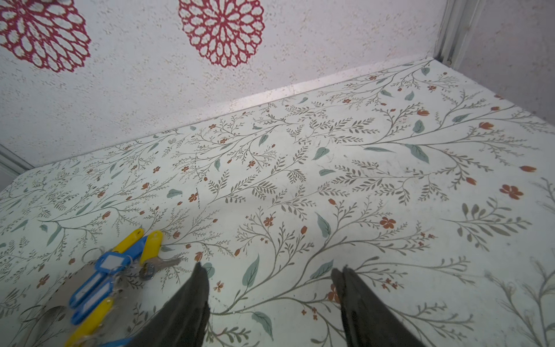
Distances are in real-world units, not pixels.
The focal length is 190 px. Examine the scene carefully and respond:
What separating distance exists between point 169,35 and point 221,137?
229 mm

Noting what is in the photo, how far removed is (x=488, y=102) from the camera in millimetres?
288

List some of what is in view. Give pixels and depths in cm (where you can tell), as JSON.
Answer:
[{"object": "keys", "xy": [110, 264], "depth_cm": 22.7}, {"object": "keyring", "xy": [91, 286]}]

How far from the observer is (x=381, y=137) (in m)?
0.30

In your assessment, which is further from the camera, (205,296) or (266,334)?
(266,334)

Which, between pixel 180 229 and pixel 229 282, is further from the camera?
pixel 180 229

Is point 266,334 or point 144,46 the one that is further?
point 144,46

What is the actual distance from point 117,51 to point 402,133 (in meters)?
0.58

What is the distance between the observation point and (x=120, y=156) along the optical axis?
476mm

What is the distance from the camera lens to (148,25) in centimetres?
39.6

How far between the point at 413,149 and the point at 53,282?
0.54 metres

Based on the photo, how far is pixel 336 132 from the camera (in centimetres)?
33.2

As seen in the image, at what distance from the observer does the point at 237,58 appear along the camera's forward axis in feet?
1.46

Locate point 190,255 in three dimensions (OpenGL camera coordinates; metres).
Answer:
(-0.109, -0.104, -0.249)

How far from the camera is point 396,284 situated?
17.6cm

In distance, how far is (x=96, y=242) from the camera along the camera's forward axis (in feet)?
1.01

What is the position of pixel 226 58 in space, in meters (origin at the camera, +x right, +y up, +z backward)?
(-0.113, 0.236, -0.443)

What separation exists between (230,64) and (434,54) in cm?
46.7
